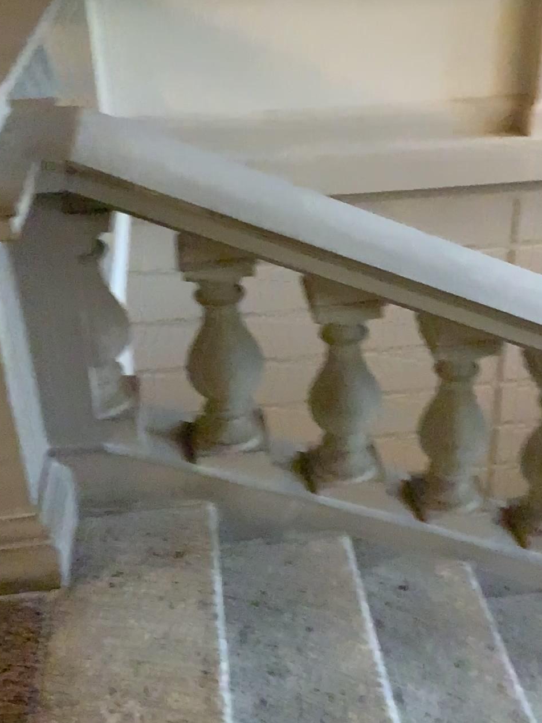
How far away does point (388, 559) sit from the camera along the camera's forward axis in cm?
242

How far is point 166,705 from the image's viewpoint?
175 cm

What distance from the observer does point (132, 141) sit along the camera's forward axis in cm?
182

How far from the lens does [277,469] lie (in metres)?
2.29

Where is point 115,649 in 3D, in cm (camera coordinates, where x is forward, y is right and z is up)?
(187, -31, -57)

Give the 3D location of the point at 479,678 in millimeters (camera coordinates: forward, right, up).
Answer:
(2178, 489, -742)

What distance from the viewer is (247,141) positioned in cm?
444

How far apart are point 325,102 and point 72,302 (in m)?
2.84

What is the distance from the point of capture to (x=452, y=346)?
7.19 feet

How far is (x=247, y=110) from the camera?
14.6 feet

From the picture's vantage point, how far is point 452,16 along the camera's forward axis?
4.34 m

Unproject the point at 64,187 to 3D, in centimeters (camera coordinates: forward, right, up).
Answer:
(180, -41, 35)

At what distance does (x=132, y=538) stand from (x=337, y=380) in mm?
598

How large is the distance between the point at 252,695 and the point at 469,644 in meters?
0.60

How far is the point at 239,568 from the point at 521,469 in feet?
3.01

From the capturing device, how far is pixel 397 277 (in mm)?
1959

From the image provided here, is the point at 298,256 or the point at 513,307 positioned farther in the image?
the point at 513,307

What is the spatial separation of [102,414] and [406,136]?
2.92 meters

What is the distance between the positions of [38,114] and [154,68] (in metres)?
2.61
